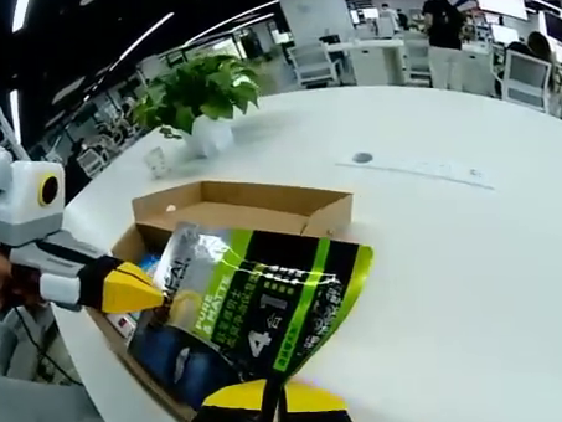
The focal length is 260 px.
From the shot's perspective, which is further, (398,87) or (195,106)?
(398,87)

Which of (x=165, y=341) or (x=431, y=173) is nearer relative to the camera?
(x=165, y=341)

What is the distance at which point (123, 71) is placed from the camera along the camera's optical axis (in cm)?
486.8

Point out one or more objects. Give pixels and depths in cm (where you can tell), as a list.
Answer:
- white table (484, 262): 24.1 cm
- open brown shoe box (236, 205): 44.4 cm
- potted plant (199, 94): 60.5 cm
- round cable port (361, 157)

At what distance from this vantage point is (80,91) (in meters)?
4.42

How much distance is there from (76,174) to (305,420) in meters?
3.08

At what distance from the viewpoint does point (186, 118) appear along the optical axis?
57.5cm

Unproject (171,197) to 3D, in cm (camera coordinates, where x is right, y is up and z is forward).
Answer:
(-19.2, 2.8, 44.0)

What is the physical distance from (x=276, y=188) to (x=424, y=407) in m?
0.34

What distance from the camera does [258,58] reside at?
17.184 ft

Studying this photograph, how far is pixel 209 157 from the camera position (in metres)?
0.75

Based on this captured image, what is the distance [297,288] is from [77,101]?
706.0cm

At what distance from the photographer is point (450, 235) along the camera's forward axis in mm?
287

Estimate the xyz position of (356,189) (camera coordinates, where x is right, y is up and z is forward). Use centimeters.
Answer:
(12.2, 3.8, 41.5)

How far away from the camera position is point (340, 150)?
1.743 feet

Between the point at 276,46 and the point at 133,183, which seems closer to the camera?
the point at 133,183

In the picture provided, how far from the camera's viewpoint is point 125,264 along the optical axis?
0.601 feet

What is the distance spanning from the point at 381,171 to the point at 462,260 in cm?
21.9
